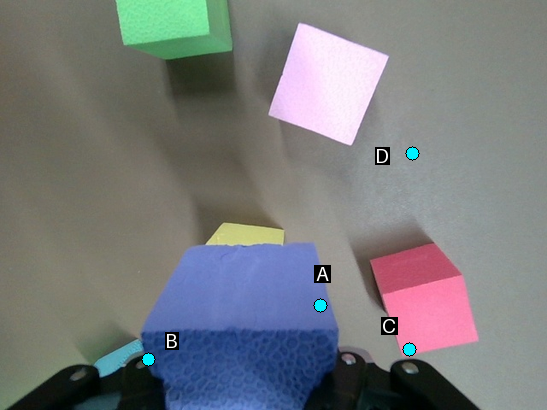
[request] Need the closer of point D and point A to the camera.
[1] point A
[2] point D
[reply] 1
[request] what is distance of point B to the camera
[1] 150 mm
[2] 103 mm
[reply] 2
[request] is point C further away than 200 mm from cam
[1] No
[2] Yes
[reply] 2
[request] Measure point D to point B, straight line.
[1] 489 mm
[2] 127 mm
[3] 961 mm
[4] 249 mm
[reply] 4
